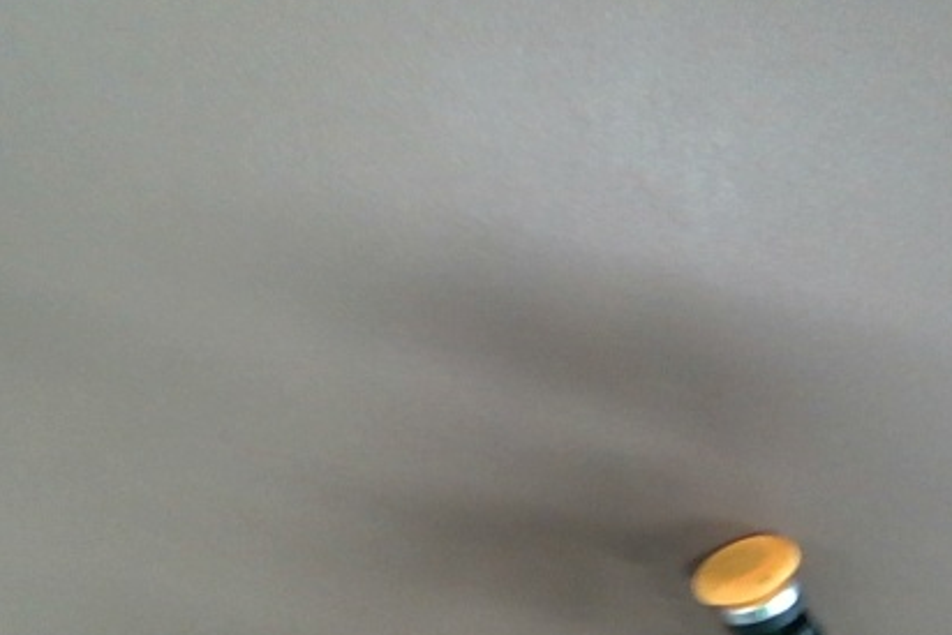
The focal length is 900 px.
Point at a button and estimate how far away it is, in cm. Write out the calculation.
Pixel: (754, 578)
Opposite edges: (695, 599), (798, 547)
Size in the image = sqrt((798 - 695)^2 + (599 - 547)^2) = 115 px
Real size ≈ 4.3 cm
Depth = focal length * real size / size in the image = 900 * 4.3 / 115 = 33.7 cm
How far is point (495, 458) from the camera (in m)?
0.34
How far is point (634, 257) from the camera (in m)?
0.32
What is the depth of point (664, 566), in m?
0.34
